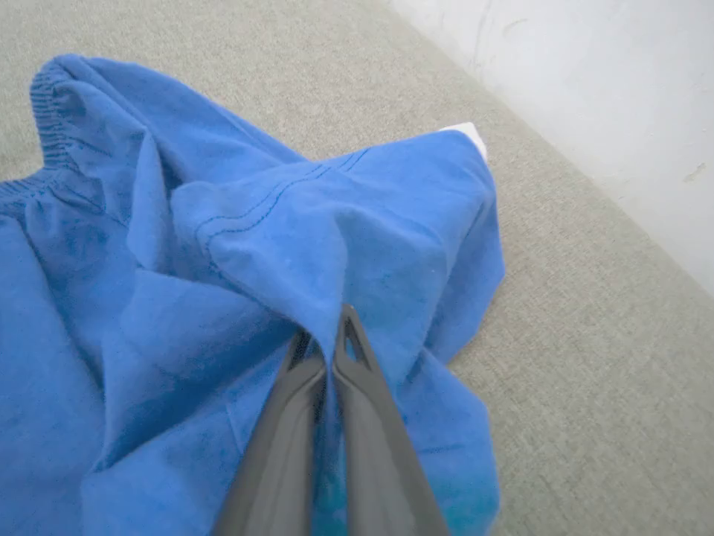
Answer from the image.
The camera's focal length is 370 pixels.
Find the depth of the point at (x=260, y=96). (Unit: mm) Digits only.
221

Work out how far the point at (x=252, y=68) is from the point at (x=260, y=96). (Unit: mm) Digits only.
30

Report the point-to-point distance between the point at (x=65, y=85) and the point at (x=262, y=145). (Unit: mm) Digits only.
78

Which one is more distant from the lens: the point at (x=262, y=145) or the point at (x=669, y=262)?
point at (x=669, y=262)

What depth does the camera see the point at (x=387, y=120) at? (Unit: mm) Digits only.
238

From where this photo was taken, how far away is the point at (x=633, y=234)? (Unit: mm) Digits only.
258

What's the as-the-crow-flies distance from the point at (x=387, y=120) to the point at (x=633, y=234)? (Unit: mm) Digits only.
183

How far from the camera would you say the point at (x=65, y=85) is? (Unit: mm) Digits only.
131

